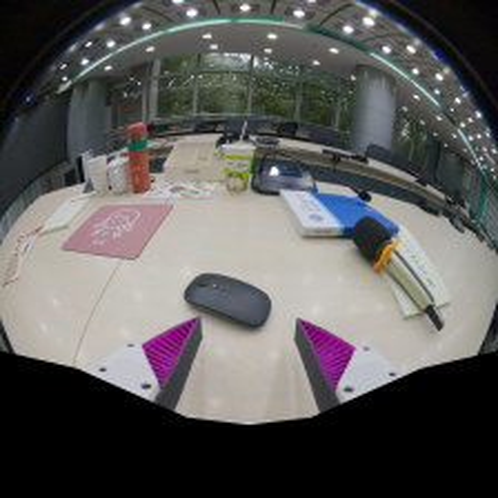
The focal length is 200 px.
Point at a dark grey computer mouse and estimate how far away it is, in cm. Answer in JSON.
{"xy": [225, 299], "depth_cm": 22.5}
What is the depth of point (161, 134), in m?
2.94
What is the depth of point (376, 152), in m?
2.60
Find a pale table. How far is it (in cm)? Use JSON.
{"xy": [134, 290], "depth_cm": 24.3}
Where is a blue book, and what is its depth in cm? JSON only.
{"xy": [327, 212], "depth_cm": 42.5}
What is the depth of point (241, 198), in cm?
50.6
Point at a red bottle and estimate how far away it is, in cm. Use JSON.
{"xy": [138, 156], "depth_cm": 46.0}
